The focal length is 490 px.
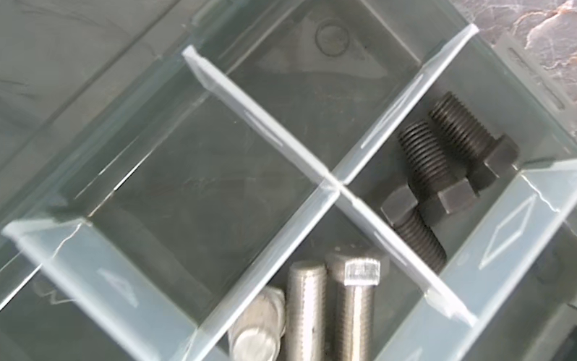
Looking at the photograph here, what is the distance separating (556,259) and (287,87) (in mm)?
146

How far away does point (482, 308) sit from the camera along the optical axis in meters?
0.159

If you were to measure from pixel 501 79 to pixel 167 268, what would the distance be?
0.482ft

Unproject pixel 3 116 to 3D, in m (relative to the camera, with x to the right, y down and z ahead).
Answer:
(-0.105, -0.024, 0.206)

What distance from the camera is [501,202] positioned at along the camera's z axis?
20.3 centimetres

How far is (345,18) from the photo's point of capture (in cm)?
21.0

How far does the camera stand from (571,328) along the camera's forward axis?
201 millimetres

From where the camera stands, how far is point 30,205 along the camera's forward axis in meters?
0.168

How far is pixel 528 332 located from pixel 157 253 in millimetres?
166

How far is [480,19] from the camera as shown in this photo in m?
0.217

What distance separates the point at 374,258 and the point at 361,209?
3.9 cm

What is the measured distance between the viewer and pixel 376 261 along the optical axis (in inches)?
7.33

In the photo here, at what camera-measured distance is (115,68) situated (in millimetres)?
207

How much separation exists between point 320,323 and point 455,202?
69mm

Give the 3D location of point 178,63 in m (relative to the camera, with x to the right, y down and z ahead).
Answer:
(-0.034, -0.036, 0.166)

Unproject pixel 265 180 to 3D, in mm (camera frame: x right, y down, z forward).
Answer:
(-7, -1, 207)

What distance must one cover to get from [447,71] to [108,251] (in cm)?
14.8

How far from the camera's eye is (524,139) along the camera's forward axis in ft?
0.607
